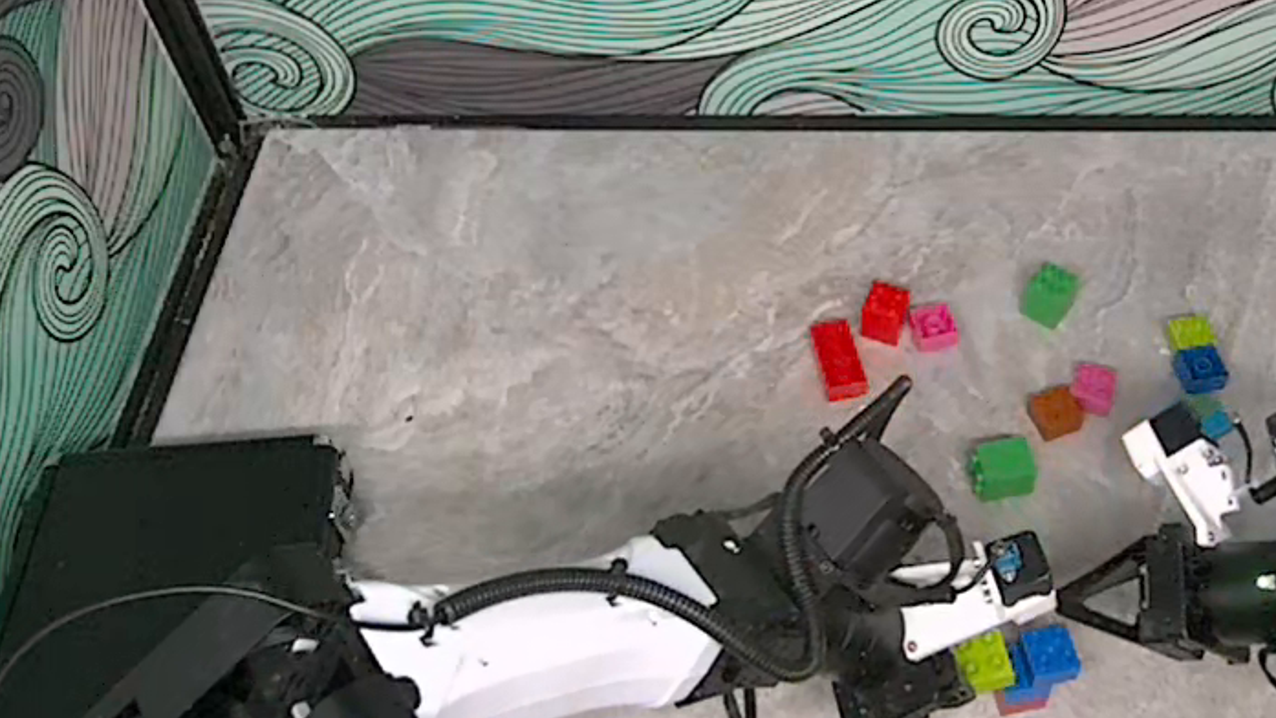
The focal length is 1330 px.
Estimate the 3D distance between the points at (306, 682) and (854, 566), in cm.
28.4
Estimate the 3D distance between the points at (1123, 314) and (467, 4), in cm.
63.3
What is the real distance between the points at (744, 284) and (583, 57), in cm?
28.1
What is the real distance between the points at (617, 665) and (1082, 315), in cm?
63.8
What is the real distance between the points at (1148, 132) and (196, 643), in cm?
98.3
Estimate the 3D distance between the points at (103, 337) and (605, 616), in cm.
70.5
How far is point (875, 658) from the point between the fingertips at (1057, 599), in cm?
14.9
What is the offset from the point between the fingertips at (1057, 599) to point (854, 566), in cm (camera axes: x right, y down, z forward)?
-13.2, -5.6, -14.0
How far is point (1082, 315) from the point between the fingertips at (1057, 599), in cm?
33.0
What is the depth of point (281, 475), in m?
0.937
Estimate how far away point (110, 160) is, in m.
1.086
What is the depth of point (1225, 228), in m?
1.165
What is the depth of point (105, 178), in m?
1.080
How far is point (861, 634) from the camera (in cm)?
72.4
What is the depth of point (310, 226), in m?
1.156
